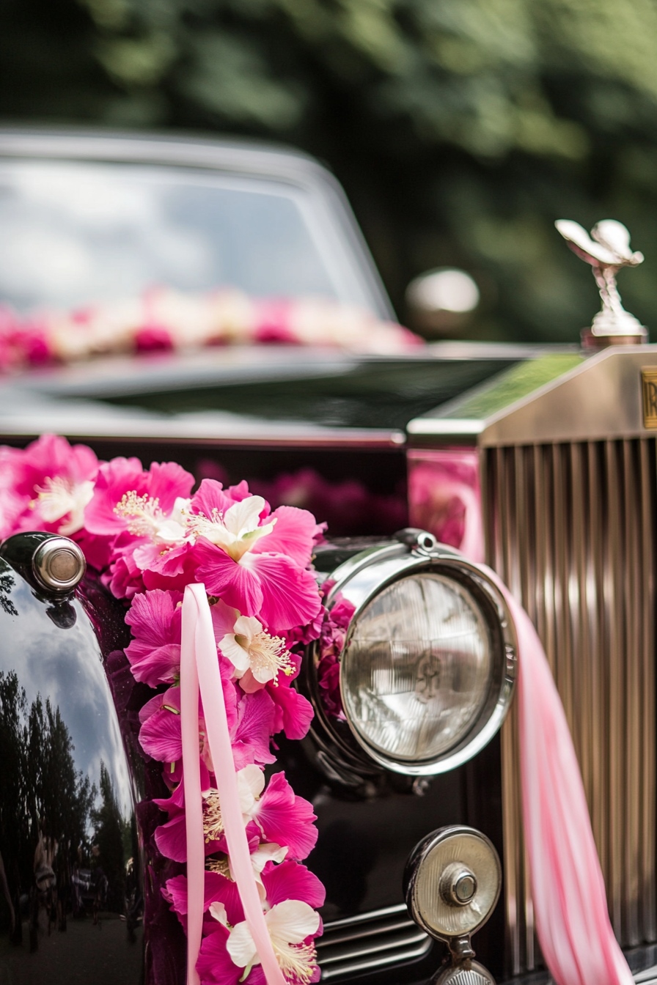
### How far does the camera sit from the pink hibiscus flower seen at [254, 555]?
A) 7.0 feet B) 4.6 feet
B)

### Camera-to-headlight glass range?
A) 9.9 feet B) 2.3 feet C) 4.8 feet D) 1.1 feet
C)

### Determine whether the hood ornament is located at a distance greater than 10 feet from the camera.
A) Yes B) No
B)

